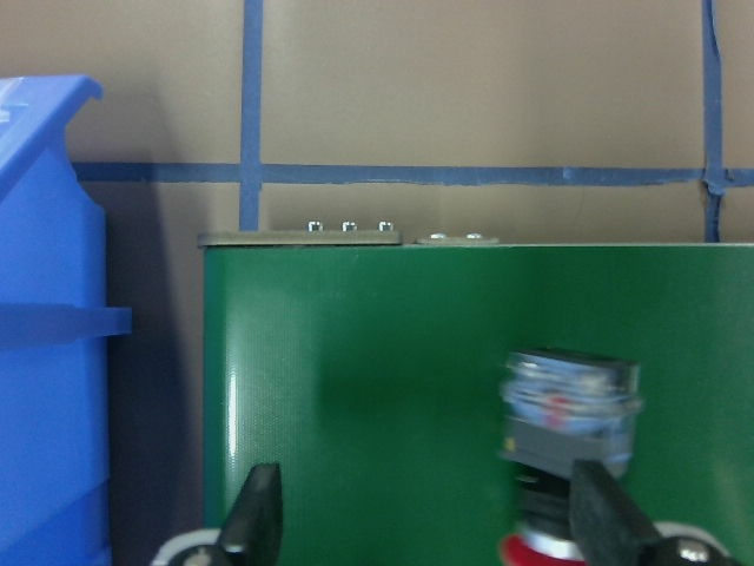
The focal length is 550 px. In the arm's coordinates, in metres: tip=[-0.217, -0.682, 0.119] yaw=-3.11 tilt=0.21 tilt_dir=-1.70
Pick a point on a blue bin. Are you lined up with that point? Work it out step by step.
Blue bin: pixel (55, 318)
Where the gripper would land: (410, 447)
Error right in the image ≈ -0.134 m
Error up in the image ≈ 0.051 m
Image right, in the arm's axes = (cos(yaw), sin(yaw)) = (cos(-3.11), sin(-3.11)) = (-1.000, -0.032)
Image up, in the arm's axes = (-sin(yaw), cos(yaw)) = (0.032, -1.000)
Move = error right × image right + error up × image up = -0.134 × (-1.000, -0.032) + 0.051 × (0.032, -1.000) = (0.136, -0.047) m
Goal = tip + move = (-0.217, -0.682) + (0.136, -0.047) = (-0.081, -0.729) m
Length of the move = √(0.136² + (-0.047)²) = 0.144 m
Lined up (within 0.02 m)? 0.144 ≥ 0.02, so no
